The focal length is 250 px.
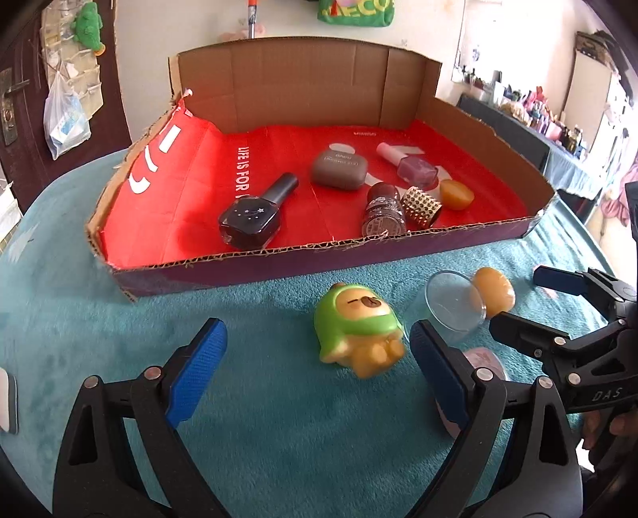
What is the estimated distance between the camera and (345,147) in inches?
11.08

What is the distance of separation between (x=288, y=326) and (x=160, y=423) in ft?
0.30

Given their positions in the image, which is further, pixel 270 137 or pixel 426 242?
pixel 270 137

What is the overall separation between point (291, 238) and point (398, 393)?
121mm

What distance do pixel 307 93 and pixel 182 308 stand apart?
301mm

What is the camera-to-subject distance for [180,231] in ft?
0.52

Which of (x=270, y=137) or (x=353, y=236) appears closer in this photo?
(x=353, y=236)

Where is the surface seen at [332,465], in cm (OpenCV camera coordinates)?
(0.7, 9.7, 8.2)

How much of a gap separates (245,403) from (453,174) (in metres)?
0.31

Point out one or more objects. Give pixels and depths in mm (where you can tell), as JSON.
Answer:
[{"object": "cardboard box", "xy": [359, 255], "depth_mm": 138}, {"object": "green bear figurine", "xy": [357, 331], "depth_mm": 99}, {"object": "teal tabletop", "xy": [80, 319]}]

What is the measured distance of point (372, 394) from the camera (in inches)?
4.22

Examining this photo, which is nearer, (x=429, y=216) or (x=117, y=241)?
(x=117, y=241)

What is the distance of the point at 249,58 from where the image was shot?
0.23 m

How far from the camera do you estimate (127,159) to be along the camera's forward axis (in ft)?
0.42

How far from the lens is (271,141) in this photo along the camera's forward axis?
27.2cm

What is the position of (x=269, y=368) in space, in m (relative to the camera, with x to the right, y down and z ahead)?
(-0.024, 0.058, 0.114)

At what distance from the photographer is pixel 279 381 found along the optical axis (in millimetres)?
110

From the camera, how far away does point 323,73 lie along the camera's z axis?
26.3 cm
